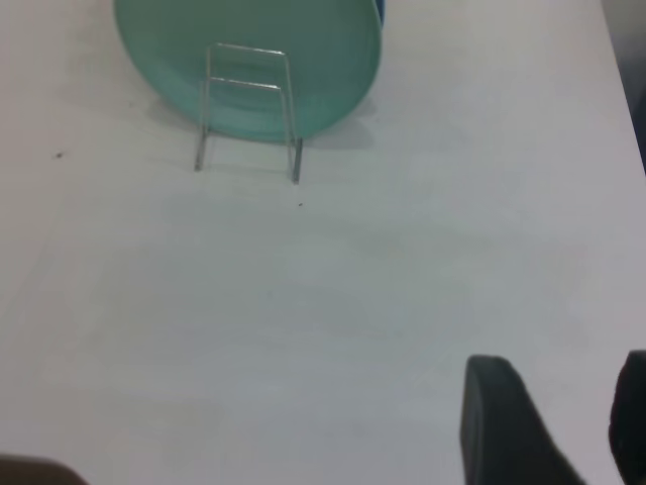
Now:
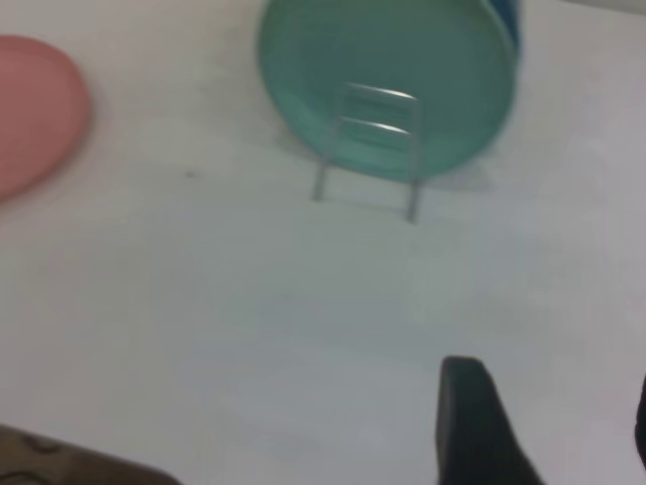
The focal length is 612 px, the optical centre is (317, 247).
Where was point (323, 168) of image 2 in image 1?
[202, 137]
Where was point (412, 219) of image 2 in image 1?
[296, 181]
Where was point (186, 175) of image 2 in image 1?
[52, 155]
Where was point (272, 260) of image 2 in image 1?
[154, 235]
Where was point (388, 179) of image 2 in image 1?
[269, 143]
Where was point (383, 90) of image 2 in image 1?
[253, 49]
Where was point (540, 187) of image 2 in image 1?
[417, 139]
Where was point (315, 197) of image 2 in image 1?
[194, 167]
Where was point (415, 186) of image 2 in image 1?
[298, 148]
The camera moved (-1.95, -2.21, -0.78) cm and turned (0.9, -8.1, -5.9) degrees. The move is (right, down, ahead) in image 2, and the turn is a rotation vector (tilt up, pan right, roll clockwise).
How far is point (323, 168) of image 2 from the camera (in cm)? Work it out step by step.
In image 1: (202, 137)
Lens distortion: small
Corrected for the turn = (202, 137) rotated by (-0.9, 8.1, 5.9) degrees = (301, 142)
Disparity in y = 142 - 168 = -26 px
Pixels from centre = 142 - 247 = -105 px
Depth = (focal length * move down - pixels from centre * move ahead) / disparity = (612 * (-2.21) - (-105) * (-0.78)) / (-26) = (-1352.52 - 81.9) / (-26) = -1434.42 / (-26) = 55.2 cm
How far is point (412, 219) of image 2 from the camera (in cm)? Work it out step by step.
In image 1: (296, 181)
Lens distortion: small
Corrected for the turn = (296, 181) rotated by (-0.9, 8.1, 5.9) degrees = (389, 193)
Disparity in y = 193 - 219 = -26 px
Pixels from centre = 193 - 247 = -54 px
Depth = (focal length * move down - pixels from centre * move ahead) / disparity = (612 * (-2.21) - (-54) * (-0.78)) / (-26) = (-1352.52 - 42.12) / (-26) = -1394.64 / (-26) = 53.6 cm
